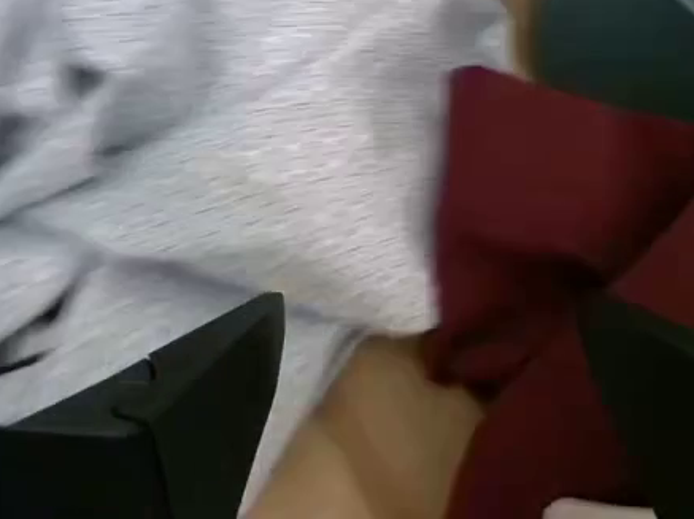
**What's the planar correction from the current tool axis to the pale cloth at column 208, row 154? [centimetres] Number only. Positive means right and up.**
[-5.8, 2.9]

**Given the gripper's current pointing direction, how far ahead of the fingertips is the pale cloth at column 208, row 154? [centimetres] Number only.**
3.4

